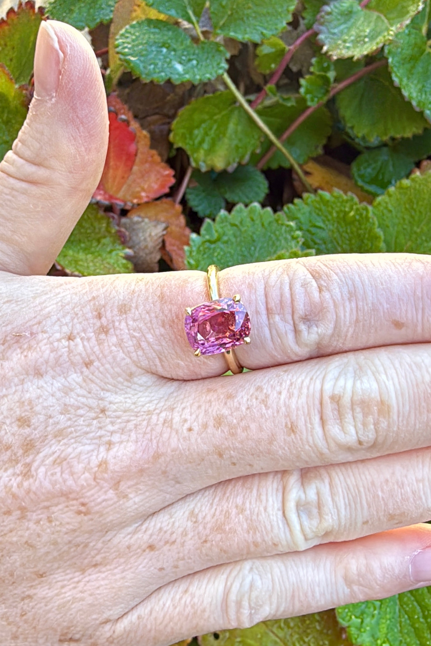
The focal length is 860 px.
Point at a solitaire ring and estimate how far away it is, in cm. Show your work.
Location: (218, 324)
Edges: (210, 265), (232, 372)
Span in the image = √((232 - 210)² + (372 - 265)²) = 109 px
Real span ≈ 1.9 cm
Distance from the camera = focal length × real span / span in the image = 860 × 1.9 / 109 = 15.0 cm
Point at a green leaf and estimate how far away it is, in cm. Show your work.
Location: (243, 238)
Edges: (185, 247), (298, 230)
Span in the image = √((298 - 185)² + (247 - 230)²) = 114 px
Real span ≈ 2.6 cm
Distance from the camera = focal length × real span / span in the image = 860 × 2.6 / 114 = 19.6 cm
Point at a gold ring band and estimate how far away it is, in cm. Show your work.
Location: (214, 296)
Edges: (209, 266), (235, 373)
Span in the image = √((235 - 209)² + (373 - 266)²) = 110 px
Real span ≈ 2.0 cm
Distance from the camera = focal length × real span / span in the image = 860 × 2.0 / 110 = 15.6 cm
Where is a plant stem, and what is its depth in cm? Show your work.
Location: (318, 106)
Edges: (256, 165), (383, 59)
Span in the image = √((383 - 256)² + (165 - 59)²) = 165 px
Real span ≈ 4.2 cm
Distance from the camera = focal length × real span / span in the image = 860 × 4.2 / 165 = 21.9 cm
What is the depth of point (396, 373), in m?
0.149
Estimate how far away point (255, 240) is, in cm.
19.7
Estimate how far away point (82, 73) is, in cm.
15.0
